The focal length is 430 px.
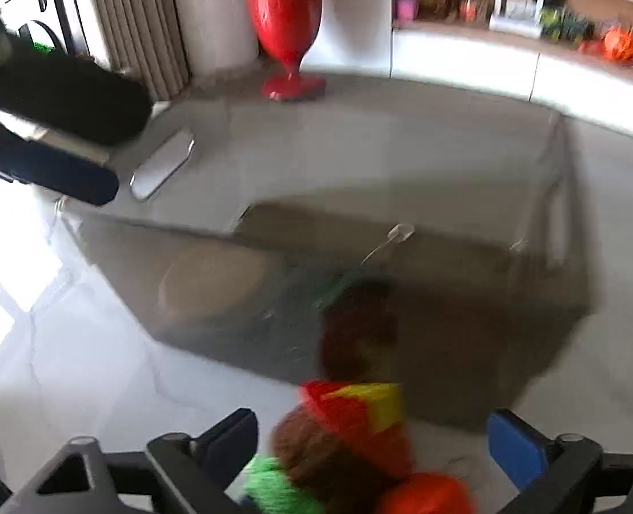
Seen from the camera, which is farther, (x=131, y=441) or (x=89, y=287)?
(x=89, y=287)

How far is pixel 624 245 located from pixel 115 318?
1.232 ft

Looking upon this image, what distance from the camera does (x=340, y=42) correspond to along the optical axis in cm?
163.7

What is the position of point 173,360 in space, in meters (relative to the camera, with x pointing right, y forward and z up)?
(-0.085, 0.235, -0.058)

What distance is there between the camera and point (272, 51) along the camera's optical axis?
1.47 metres

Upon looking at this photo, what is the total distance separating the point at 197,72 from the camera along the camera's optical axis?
5.936 ft

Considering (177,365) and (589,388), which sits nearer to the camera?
(589,388)

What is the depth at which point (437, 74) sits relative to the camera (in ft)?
5.13

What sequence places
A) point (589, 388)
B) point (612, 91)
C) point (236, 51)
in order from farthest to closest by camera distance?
point (236, 51), point (612, 91), point (589, 388)

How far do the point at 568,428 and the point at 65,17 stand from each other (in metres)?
2.09

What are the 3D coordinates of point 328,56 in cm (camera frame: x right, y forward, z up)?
(2.9, 169.9, 87.1)

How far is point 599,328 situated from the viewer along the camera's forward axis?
0.21m

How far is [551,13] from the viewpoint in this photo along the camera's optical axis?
1.33 metres

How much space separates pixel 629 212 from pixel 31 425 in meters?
0.48

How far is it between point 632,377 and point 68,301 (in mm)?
383

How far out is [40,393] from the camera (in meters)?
0.23

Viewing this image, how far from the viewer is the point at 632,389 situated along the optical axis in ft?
0.59
